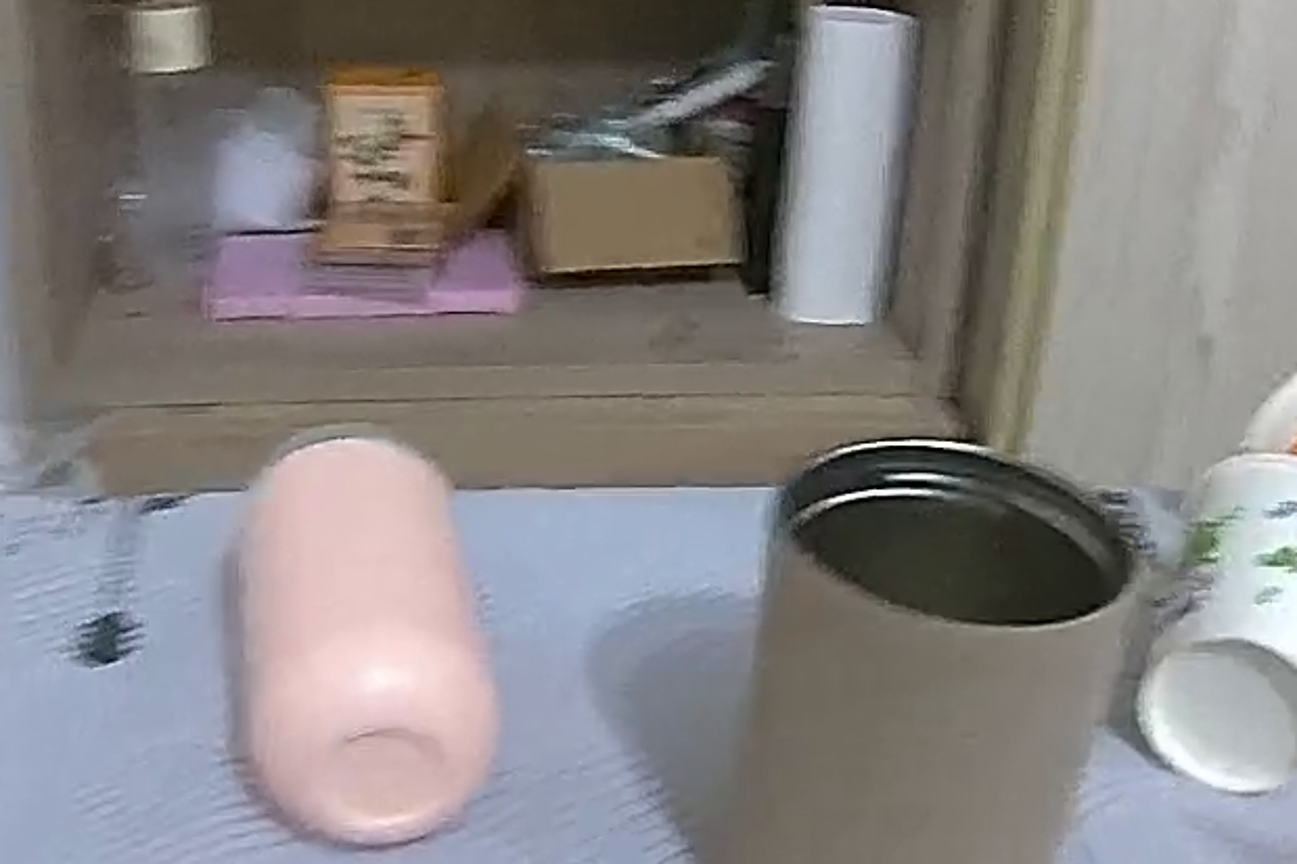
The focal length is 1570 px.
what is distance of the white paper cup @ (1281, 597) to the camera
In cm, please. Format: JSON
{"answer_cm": 38.1}
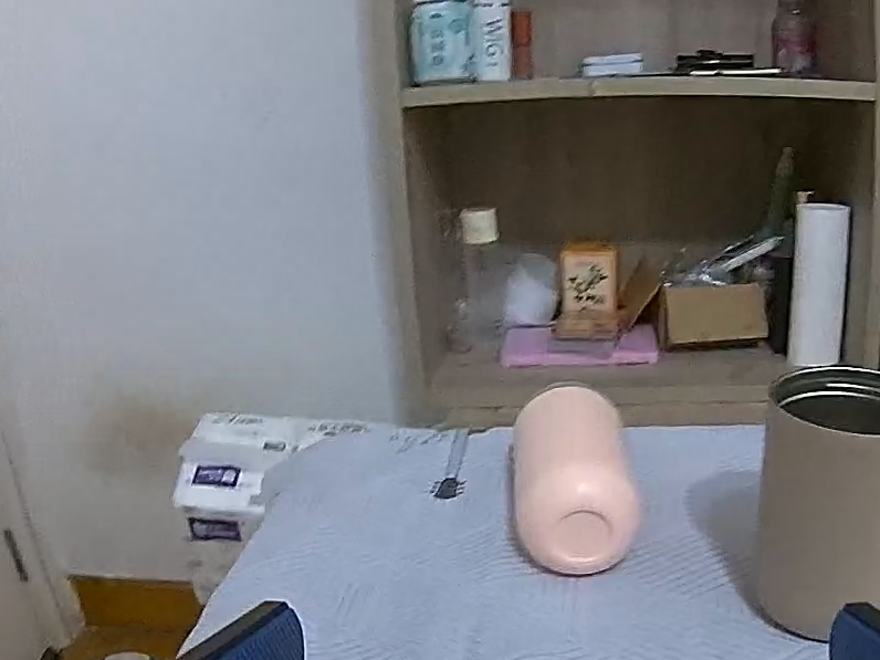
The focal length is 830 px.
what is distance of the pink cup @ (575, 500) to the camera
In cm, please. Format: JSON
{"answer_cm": 37.6}
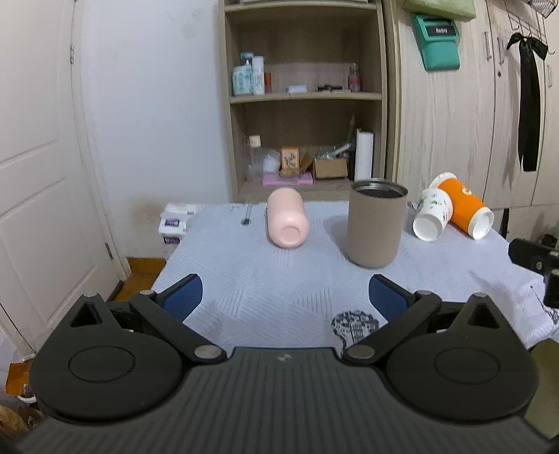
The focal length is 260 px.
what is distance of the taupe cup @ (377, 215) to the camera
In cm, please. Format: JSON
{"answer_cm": 29.4}
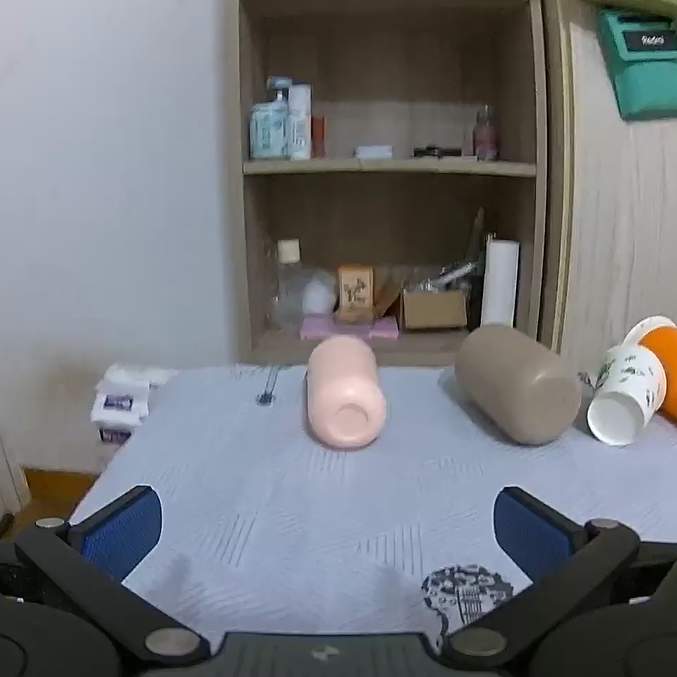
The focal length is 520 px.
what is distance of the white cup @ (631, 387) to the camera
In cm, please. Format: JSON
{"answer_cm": 37.4}
